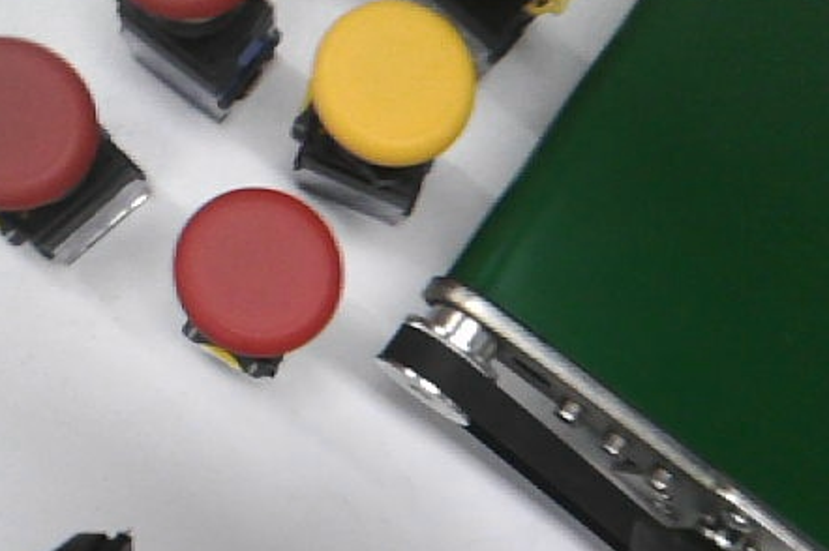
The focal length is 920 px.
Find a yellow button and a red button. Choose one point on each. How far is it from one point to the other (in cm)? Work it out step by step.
Yellow button: at (394, 75), depth: about 21.0 cm
Red button: at (8, 130), depth: about 20.0 cm
Gap in the image plane: about 8.5 cm
Depth gap = 21.0 - 20.0 = 1.0 cm
Total distance = sqrt(gap in the image plane^2 + depth gap^2) = sqrt(8.5^2 + 1.0^2) = 8.6 cm
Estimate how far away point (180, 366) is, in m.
0.28
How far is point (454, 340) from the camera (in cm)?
21.4
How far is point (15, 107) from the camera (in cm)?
20.0
